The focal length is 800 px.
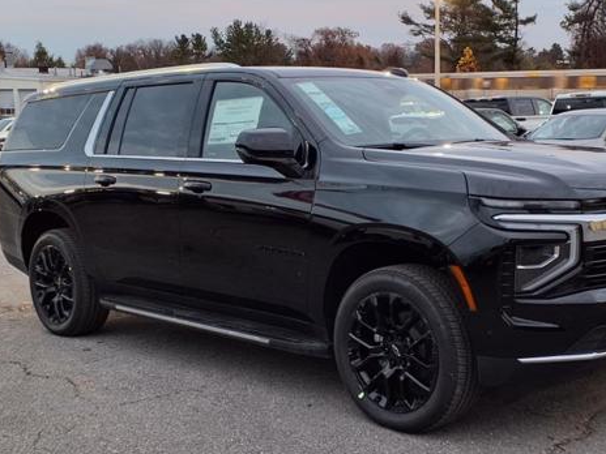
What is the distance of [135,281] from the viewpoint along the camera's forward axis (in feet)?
18.0

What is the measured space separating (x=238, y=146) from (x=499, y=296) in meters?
1.65

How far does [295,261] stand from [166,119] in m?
1.55

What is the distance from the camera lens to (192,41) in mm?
78228

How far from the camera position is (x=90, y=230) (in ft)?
19.0

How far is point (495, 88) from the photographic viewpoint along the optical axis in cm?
4241

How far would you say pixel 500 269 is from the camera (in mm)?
3538

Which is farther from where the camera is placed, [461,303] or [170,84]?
[170,84]

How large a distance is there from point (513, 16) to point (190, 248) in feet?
225

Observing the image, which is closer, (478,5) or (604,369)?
(604,369)

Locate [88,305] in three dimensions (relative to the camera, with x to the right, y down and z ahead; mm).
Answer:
(-1563, 577, 5944)

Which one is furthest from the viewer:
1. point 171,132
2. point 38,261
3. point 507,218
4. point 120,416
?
point 38,261

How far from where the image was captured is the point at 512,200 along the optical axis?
3.57 meters

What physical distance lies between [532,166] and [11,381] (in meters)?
3.45

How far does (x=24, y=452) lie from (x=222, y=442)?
97cm

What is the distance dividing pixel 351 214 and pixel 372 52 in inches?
2772

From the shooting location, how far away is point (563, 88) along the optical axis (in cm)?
4021

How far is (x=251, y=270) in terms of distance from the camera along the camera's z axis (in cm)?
462

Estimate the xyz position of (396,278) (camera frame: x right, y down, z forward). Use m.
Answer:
(0.45, 0.25, 3.88)

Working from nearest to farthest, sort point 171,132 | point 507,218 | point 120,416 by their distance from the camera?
point 507,218, point 120,416, point 171,132

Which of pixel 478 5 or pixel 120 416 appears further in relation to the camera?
pixel 478 5

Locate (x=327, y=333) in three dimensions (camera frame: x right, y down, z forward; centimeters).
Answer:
(13, 58, 437)

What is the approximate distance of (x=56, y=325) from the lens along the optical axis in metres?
6.18
